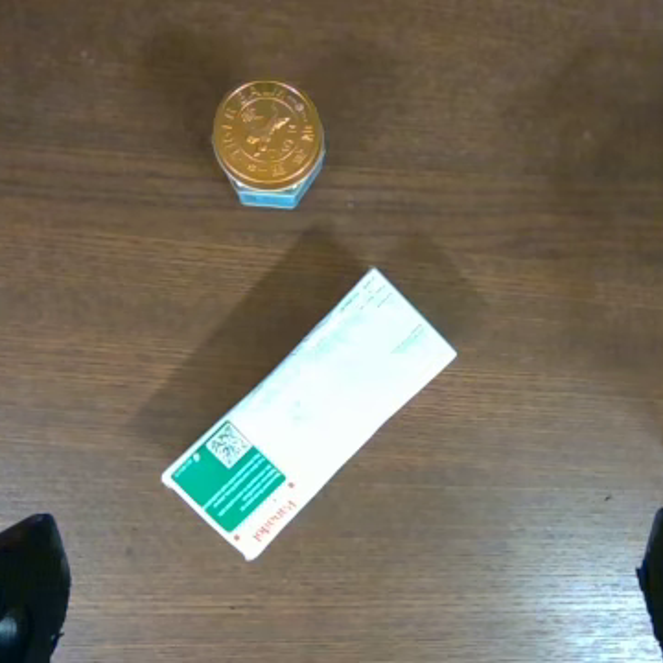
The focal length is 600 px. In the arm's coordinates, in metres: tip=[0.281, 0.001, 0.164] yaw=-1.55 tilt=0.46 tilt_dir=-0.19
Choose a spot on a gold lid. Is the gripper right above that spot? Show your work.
Gold lid: at (267, 131)
Where the gripper would land: (322, 414)
Error right in the image ≈ -0.022 m
Error up in the image ≈ 0.105 m
Image right, in the arm's axes = (cos(yaw), sin(yaw)) = (cos(-1.55), sin(-1.55)) = (0.021, -1.000)
Image up, in the arm's axes = (-sin(yaw), cos(yaw)) = (1.000, 0.021)
Move = error right × image right + error up × image up = -0.022 × (0.021, -1.000) + 0.105 × (1.000, 0.021) = (0.105, 0.024) m
Target = tip + move = (0.281, 0.001) + (0.105, 0.024) = (0.386, 0.025) m
Distance to move = √(0.105² + 0.024²) = 0.108 m
Lined up (within 0.02 m)? 0.108 ≥ 0.02, so no
